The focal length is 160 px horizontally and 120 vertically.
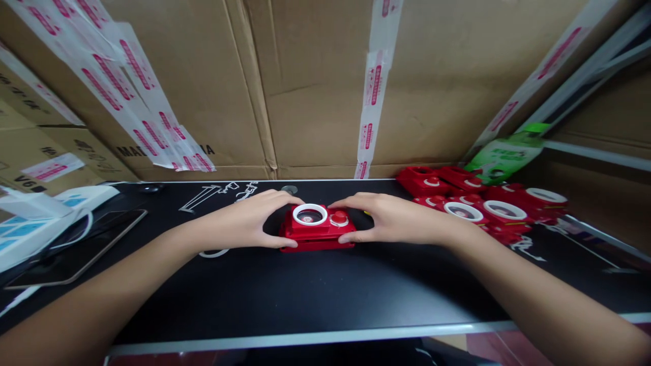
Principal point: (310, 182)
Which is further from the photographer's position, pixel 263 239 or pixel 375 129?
pixel 375 129

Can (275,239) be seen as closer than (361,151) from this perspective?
Yes

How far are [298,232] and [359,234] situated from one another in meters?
0.09

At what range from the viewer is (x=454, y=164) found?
47.5 centimetres

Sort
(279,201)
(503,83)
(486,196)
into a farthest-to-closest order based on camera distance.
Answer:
(486,196) > (503,83) > (279,201)

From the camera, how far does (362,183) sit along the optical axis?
517mm

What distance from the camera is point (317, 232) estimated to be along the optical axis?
0.779 feet

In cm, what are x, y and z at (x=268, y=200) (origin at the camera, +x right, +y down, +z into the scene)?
(-6.1, 3.5, 23.3)

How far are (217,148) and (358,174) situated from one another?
401 millimetres

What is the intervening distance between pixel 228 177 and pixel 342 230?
392 mm

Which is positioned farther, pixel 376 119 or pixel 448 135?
pixel 448 135

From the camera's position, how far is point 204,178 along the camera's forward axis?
477 mm

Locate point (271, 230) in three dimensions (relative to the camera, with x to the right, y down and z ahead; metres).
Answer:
(-0.068, 0.110, 0.277)

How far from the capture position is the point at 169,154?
1.339 feet

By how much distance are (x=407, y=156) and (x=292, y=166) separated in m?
0.33

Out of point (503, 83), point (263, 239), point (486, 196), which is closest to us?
point (263, 239)

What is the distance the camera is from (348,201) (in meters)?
0.25

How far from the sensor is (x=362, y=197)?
249 millimetres

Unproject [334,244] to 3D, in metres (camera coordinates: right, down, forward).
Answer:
(0.041, 0.137, 0.268)

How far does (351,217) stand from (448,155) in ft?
1.33

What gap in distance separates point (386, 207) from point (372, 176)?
30.3 centimetres

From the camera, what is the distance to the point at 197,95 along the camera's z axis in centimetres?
32.3

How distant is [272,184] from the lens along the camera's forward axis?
466 millimetres
